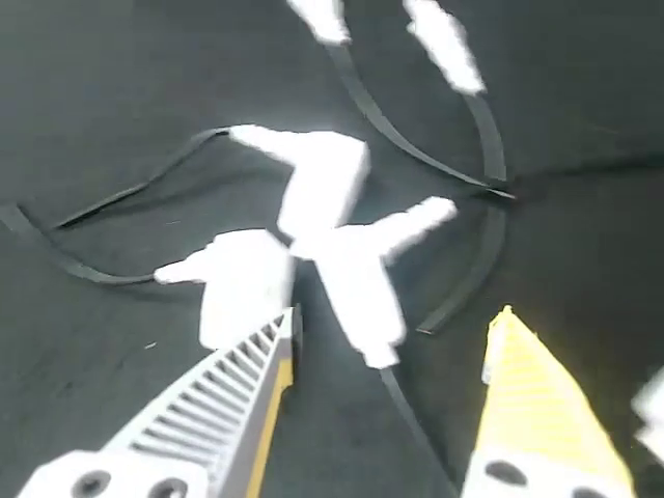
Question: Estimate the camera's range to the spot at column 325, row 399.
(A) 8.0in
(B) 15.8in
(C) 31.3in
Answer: (A)

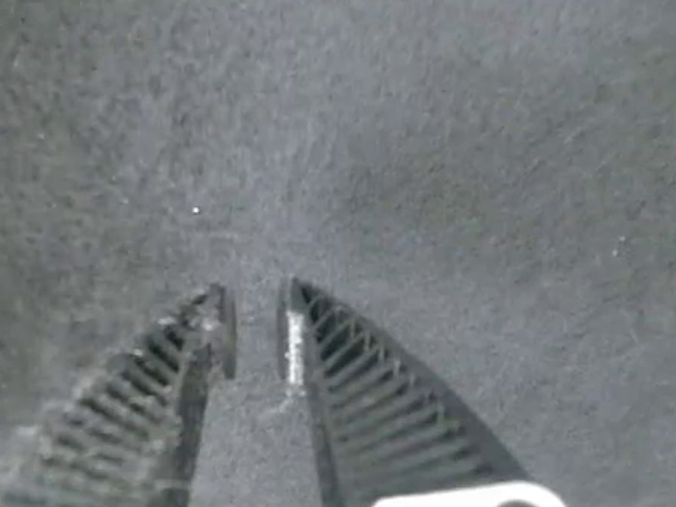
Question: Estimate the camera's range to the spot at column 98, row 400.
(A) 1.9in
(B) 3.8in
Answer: (B)

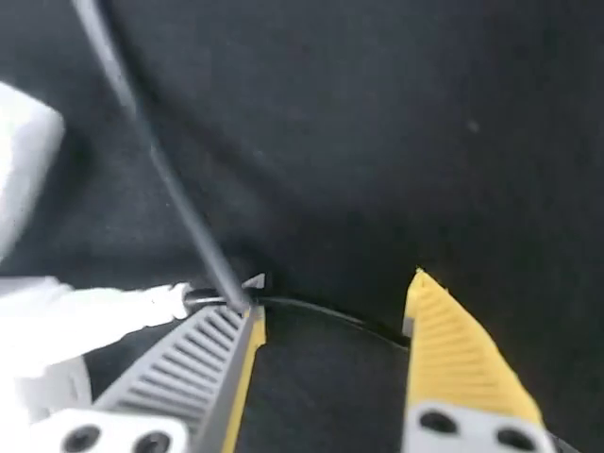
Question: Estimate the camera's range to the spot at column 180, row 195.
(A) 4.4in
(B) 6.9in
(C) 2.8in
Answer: (A)

